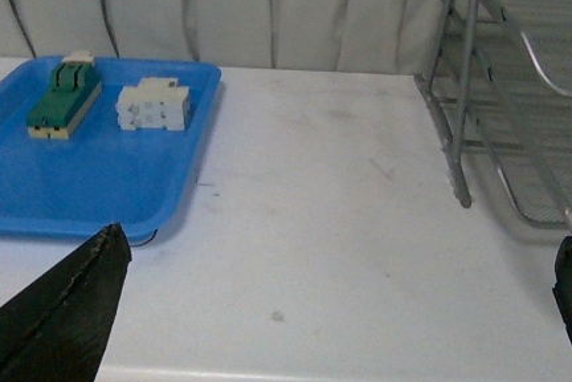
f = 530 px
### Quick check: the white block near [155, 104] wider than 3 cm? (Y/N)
Y

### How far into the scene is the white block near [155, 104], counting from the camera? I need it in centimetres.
about 59.0 cm

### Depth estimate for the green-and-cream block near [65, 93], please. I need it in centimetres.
about 62.5 cm

